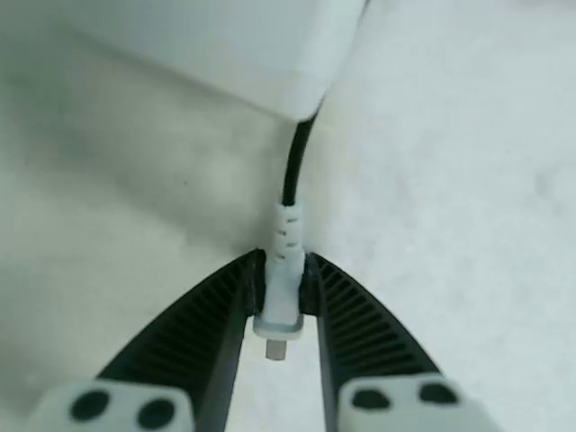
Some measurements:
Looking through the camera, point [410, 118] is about 10.0 centimetres away.
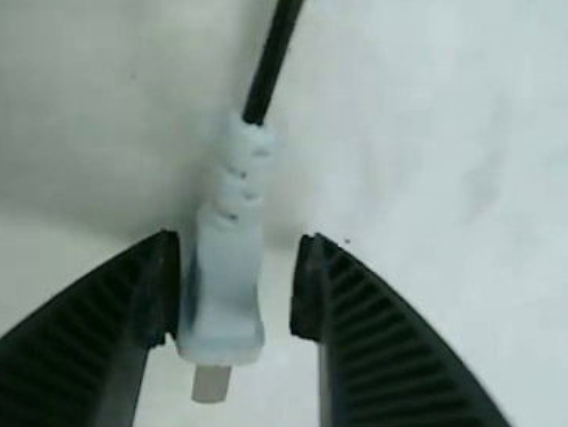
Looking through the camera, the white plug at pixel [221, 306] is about 12.8 centimetres away.
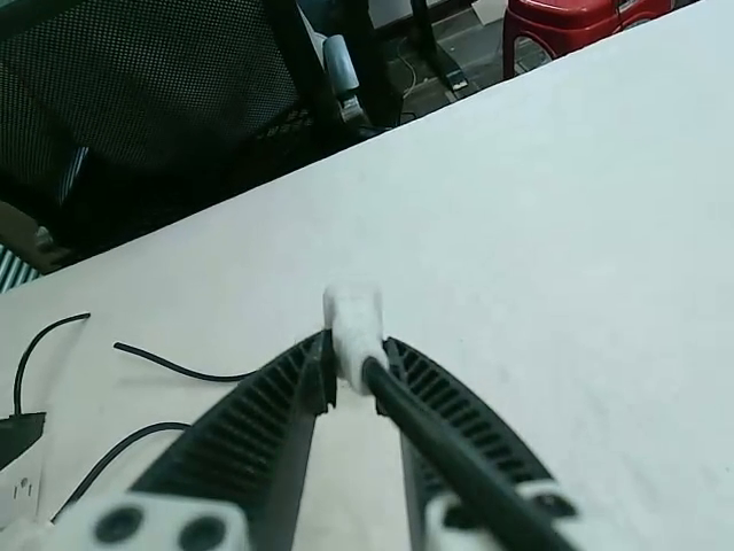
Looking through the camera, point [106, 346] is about 37.5 centimetres away.
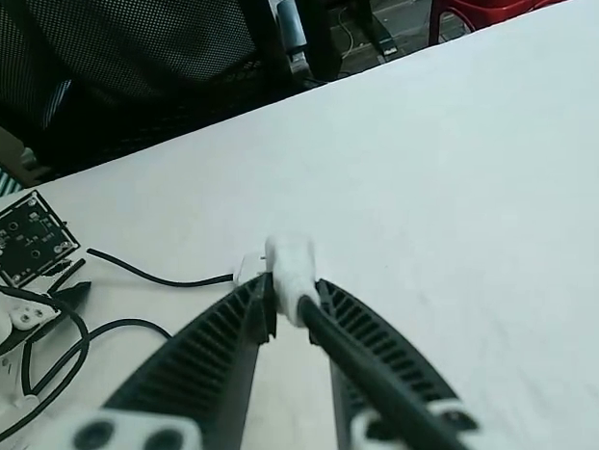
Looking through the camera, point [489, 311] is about 24.8 centimetres away.
